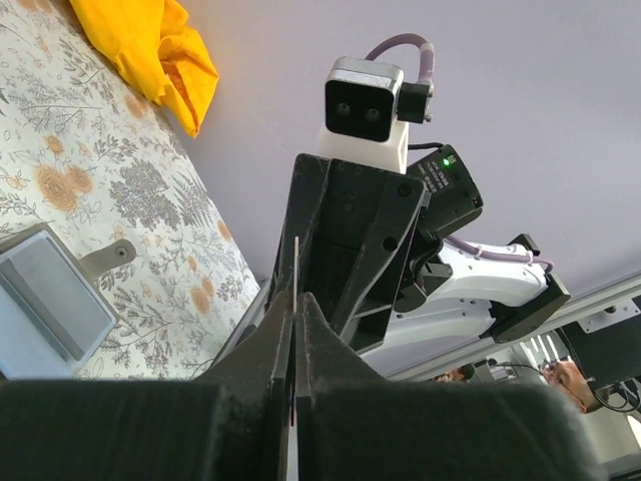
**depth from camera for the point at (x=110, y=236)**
around 42.3 cm

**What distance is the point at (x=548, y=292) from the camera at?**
around 50.8 cm

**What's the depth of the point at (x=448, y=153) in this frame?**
around 32.6 cm

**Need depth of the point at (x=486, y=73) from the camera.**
around 73.4 cm

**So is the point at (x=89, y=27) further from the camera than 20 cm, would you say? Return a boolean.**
true

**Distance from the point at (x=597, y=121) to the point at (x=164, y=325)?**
around 74.8 cm

